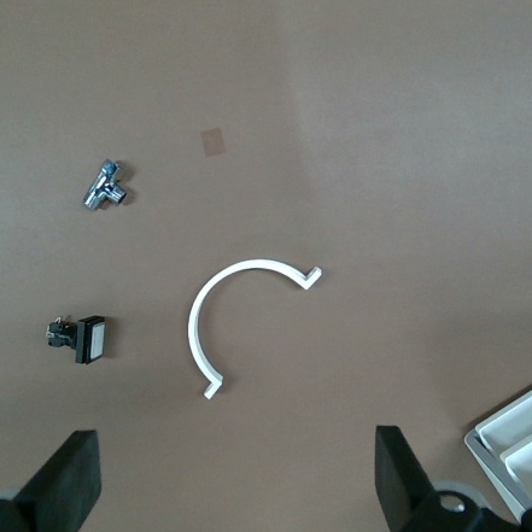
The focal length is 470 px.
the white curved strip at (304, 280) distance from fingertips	37.2 cm.
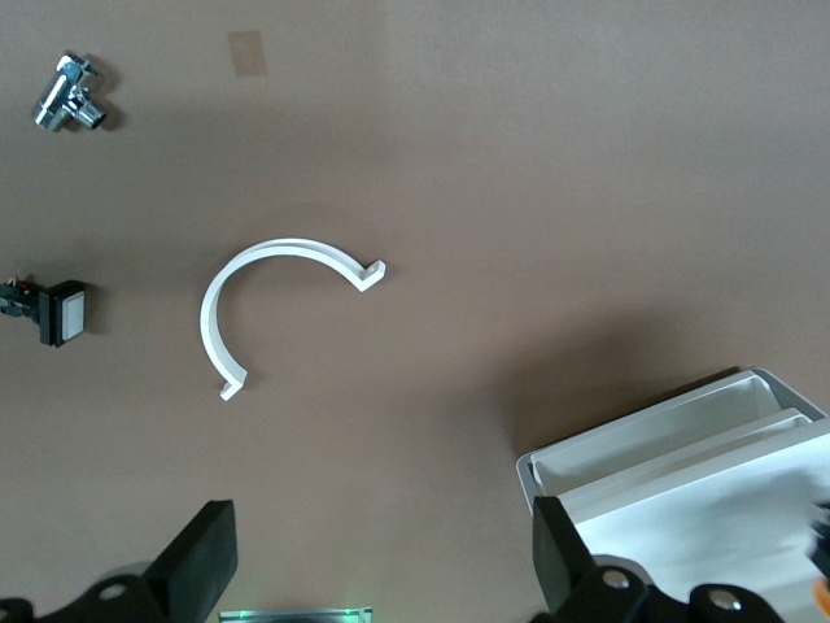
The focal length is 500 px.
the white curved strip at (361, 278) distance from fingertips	28.5 cm.
